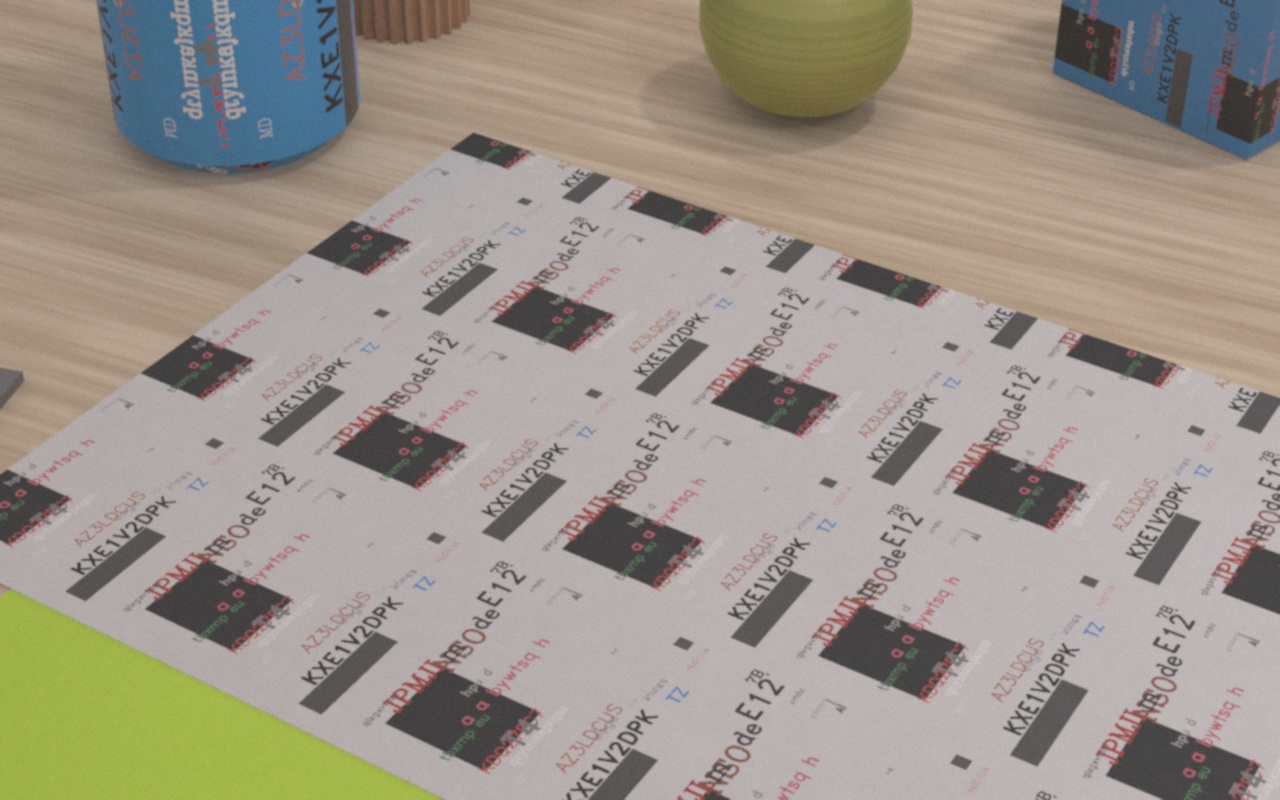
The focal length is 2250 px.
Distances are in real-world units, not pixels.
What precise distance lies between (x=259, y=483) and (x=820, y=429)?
12.9cm

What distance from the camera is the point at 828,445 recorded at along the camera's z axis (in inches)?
20.36

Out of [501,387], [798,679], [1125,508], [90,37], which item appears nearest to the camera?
[798,679]

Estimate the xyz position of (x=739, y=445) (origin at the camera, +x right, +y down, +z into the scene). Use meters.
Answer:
(0.023, 0.010, 0.517)

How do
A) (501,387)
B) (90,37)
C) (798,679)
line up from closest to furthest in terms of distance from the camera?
(798,679), (501,387), (90,37)

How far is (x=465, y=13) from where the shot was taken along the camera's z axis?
2.248 ft

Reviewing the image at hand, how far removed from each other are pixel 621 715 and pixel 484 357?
127mm

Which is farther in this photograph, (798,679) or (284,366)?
(284,366)

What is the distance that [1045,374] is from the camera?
54.0 centimetres

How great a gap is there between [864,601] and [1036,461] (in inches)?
2.54

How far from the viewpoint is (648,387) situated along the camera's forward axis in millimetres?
535

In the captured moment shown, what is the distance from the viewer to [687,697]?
0.451 metres

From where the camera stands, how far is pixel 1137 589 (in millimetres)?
478

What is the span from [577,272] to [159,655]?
0.541ft

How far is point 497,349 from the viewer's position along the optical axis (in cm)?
54.7

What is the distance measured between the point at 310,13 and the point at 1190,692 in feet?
0.953

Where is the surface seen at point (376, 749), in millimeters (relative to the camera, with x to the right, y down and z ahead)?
(-51, 68, 438)

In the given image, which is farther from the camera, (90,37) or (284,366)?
(90,37)

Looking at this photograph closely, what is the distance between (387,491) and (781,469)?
89mm

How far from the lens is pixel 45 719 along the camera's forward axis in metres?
0.445

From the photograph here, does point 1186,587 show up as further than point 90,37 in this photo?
No

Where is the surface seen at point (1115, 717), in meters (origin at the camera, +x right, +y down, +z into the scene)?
(0.094, 0.063, 0.447)

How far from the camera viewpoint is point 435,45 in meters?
0.675
